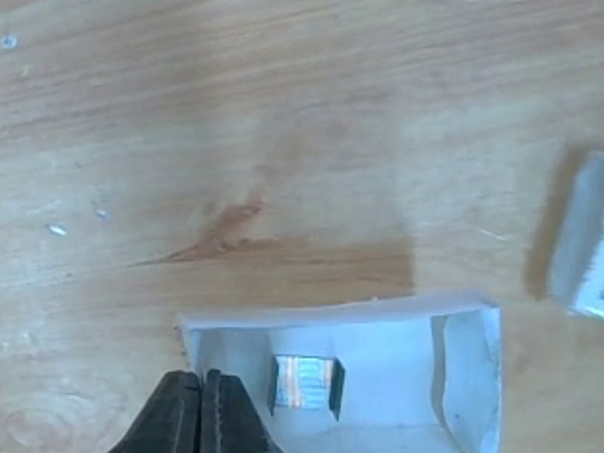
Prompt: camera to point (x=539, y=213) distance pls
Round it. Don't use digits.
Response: Eighteen centimetres

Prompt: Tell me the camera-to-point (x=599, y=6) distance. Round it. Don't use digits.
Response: Seventeen centimetres

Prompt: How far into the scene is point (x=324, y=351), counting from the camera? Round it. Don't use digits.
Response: Sixteen centimetres

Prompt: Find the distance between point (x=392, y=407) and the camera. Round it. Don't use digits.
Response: Seventeen centimetres

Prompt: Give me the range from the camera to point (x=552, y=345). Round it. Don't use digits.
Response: Nineteen centimetres

